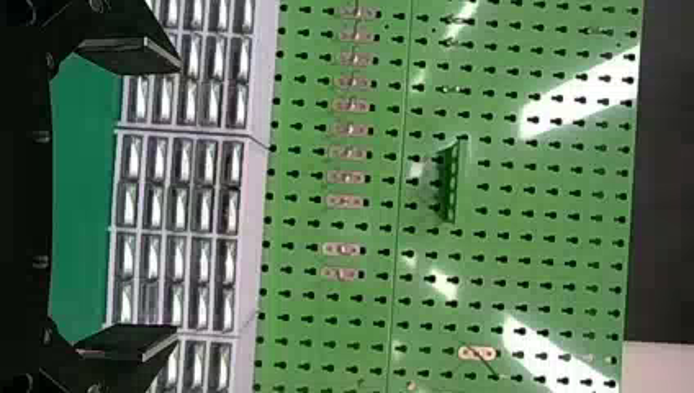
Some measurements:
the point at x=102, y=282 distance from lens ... 57 cm
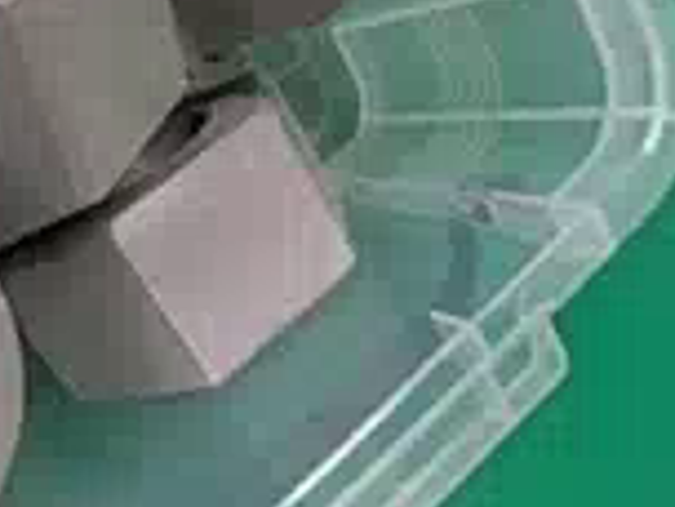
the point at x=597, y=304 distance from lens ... 43 cm
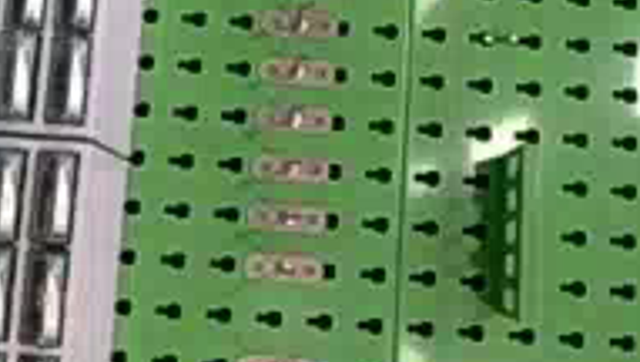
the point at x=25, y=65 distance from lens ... 57 cm
